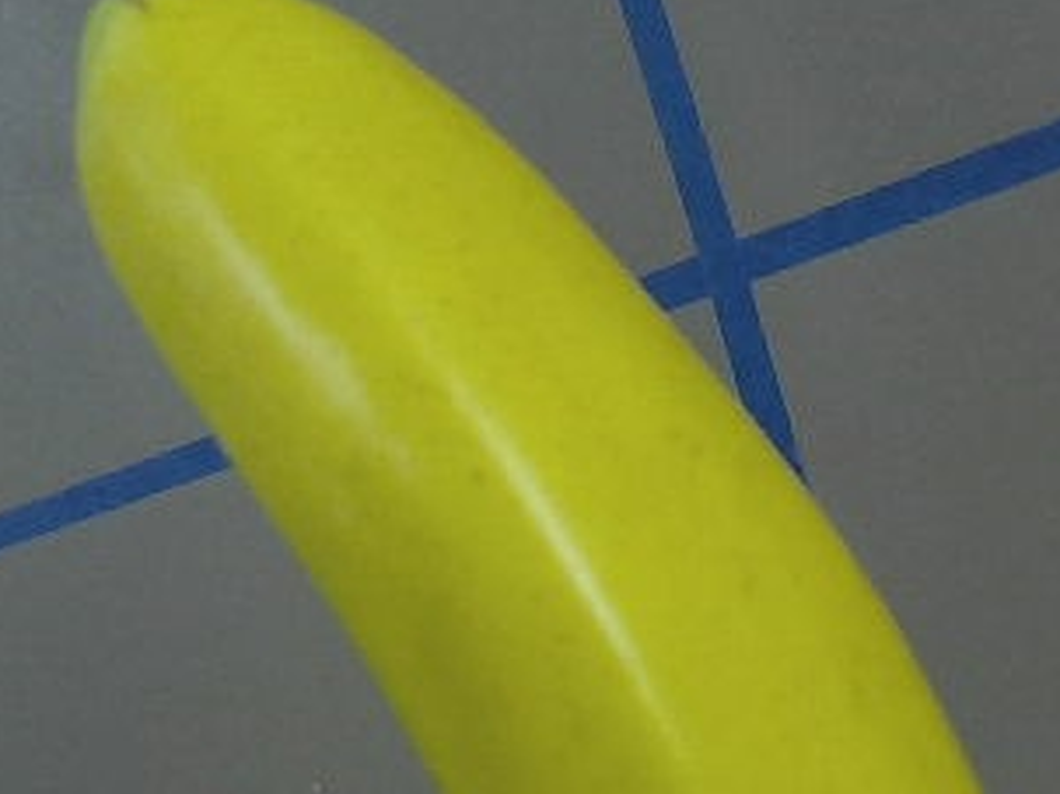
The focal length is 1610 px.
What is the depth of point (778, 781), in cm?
10.7
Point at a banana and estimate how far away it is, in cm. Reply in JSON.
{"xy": [669, 711], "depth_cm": 10.7}
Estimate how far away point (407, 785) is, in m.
0.425
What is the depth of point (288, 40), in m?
0.130
